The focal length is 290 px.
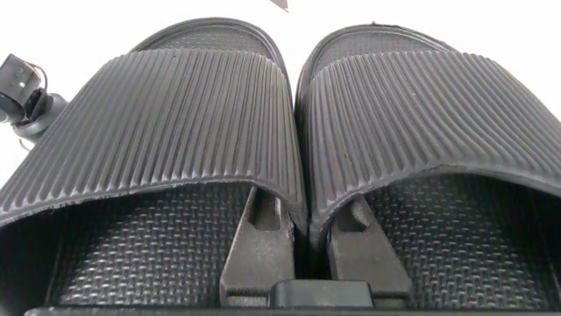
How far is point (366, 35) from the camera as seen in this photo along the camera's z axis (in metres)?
0.131

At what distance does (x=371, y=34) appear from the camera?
13.1 cm

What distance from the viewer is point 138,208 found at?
0.326ft

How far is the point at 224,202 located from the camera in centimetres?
10.1

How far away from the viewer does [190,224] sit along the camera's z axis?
97 millimetres

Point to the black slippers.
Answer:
[298,114]

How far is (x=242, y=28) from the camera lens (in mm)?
136

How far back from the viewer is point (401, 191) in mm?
99
